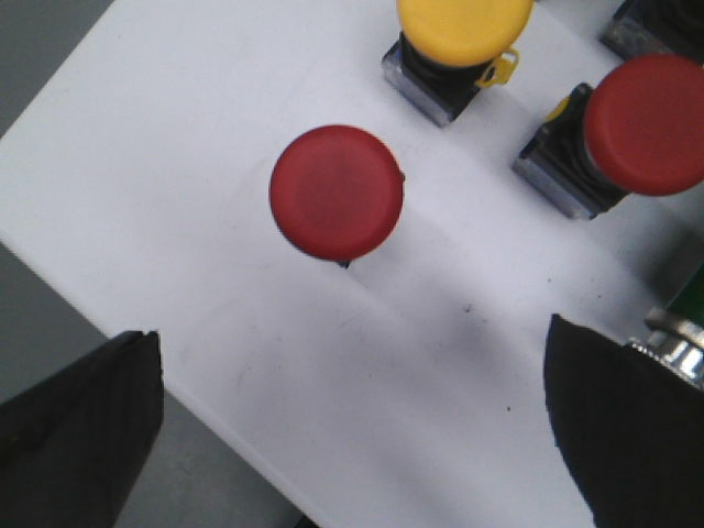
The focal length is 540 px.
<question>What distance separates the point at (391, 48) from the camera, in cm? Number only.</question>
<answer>20.8</answer>
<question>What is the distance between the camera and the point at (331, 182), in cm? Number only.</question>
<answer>15.0</answer>
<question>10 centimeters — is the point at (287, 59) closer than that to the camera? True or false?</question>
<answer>false</answer>
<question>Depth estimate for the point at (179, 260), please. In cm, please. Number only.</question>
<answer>22.6</answer>
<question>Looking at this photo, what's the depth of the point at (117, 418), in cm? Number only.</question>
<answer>8.3</answer>
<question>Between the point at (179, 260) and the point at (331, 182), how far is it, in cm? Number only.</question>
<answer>10.4</answer>
